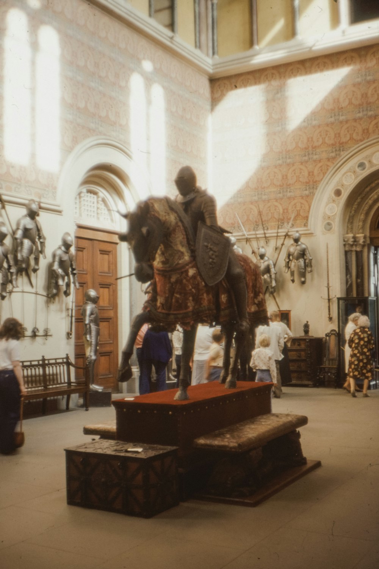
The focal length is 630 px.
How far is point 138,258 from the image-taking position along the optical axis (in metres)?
4.90

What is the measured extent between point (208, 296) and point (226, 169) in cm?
1101

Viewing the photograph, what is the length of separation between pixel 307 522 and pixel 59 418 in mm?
5999

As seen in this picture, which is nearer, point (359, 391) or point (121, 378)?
point (121, 378)

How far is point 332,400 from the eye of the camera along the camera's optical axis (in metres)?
11.3

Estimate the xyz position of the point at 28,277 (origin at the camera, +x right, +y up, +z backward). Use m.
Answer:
(-2.69, 0.12, -10.44)

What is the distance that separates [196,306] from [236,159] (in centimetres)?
1113

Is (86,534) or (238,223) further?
(238,223)

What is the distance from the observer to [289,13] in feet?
50.6

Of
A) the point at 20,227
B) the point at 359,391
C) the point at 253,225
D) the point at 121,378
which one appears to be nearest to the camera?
the point at 121,378

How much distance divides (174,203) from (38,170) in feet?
20.7

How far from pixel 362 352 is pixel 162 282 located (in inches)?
286

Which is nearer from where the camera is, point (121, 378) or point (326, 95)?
point (121, 378)

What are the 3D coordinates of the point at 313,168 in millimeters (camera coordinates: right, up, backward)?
(2945, 2757, -14867)

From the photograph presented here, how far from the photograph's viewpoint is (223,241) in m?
5.61

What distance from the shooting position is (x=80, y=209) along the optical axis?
41.7 ft

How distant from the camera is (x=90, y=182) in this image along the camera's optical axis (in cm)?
1295

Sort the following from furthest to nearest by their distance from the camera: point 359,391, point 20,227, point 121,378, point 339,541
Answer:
point 359,391 → point 20,227 → point 121,378 → point 339,541

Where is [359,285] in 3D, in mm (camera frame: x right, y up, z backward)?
(3966, -13, -14617)

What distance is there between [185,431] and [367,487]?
1.63 m

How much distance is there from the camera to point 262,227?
15.3 meters

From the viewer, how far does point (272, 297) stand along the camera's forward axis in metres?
15.0

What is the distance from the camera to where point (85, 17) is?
12258 millimetres
